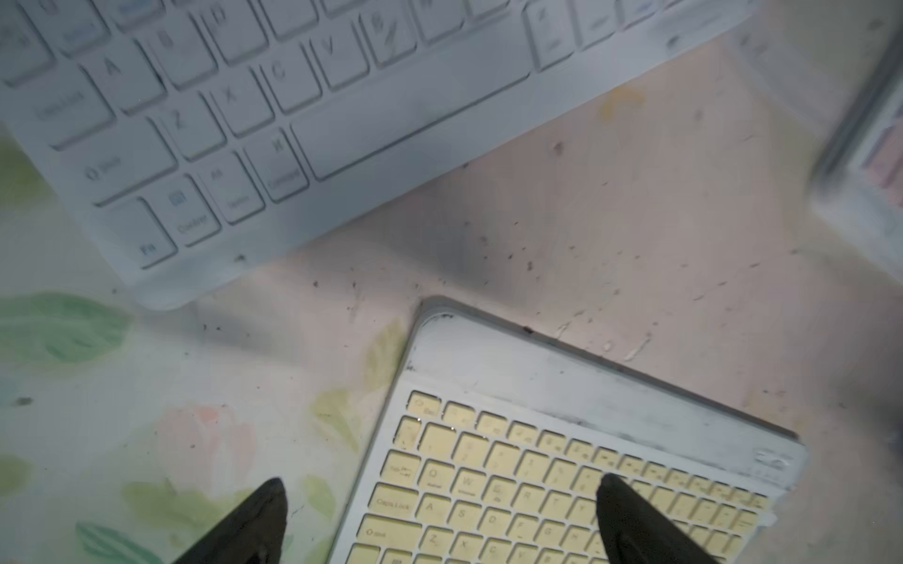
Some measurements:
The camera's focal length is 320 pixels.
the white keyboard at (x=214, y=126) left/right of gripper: Left.
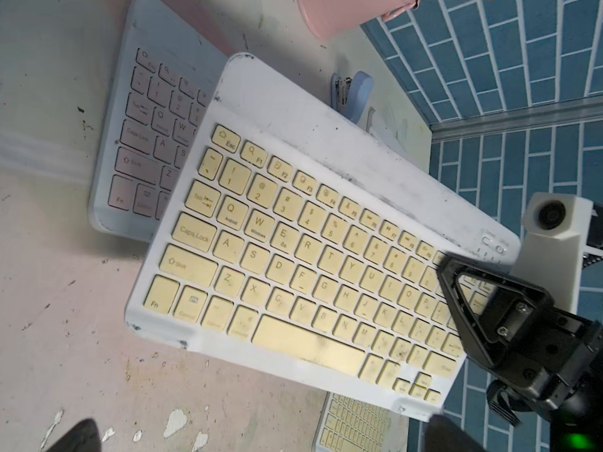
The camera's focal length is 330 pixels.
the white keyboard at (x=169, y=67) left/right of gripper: Left.
